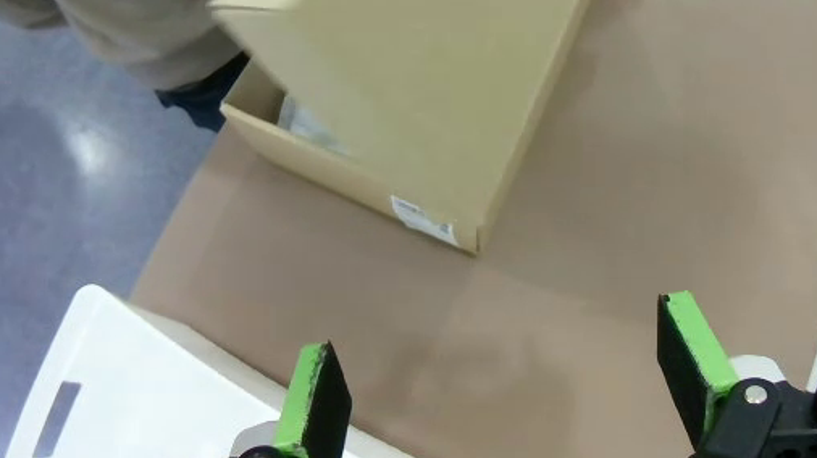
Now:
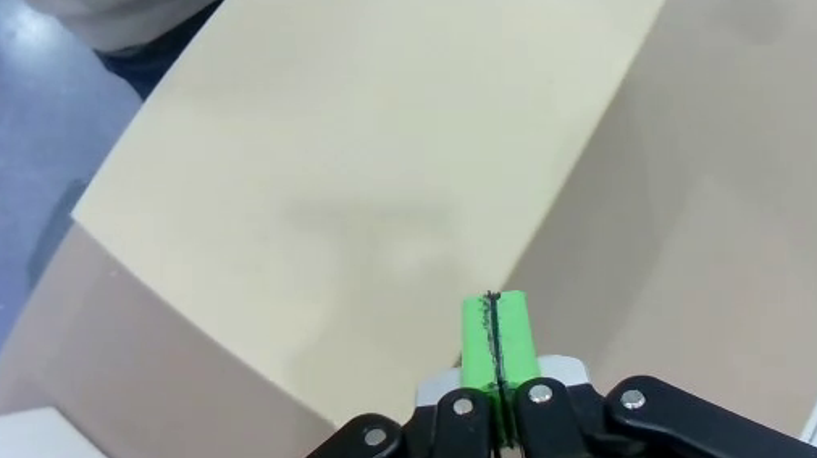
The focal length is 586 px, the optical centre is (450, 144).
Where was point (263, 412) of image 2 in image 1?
[375, 284]
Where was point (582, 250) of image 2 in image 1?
[607, 118]
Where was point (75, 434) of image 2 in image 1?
[210, 340]
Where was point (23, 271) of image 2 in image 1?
hidden
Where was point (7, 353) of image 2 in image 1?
[144, 290]
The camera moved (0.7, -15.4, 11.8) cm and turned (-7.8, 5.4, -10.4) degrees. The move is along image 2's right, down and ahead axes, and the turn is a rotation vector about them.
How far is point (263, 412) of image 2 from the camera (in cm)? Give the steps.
In image 1: (375, 284)
Lens distortion: too large to triangulate
Depth by eye ≈ 37.2 cm
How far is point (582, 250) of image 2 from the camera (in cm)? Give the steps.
In image 1: (607, 118)
Lens distortion: small
Corrected for the turn = (607, 118) rotated by (7.8, -5.4, 10.4) degrees = (560, 63)
Shift in y = 63 − 250 = -187 px
Pixels from centre = 63 − 144 = -81 px
Depth = (focal length × move down − pixels from centre × move ahead) / shift = (586 × (-15.4) − (-81) × 11.8) / (-187) = (-9024.4 − (-955.8)) / (-187) = -8068.6 / (-187) = 43.1 cm
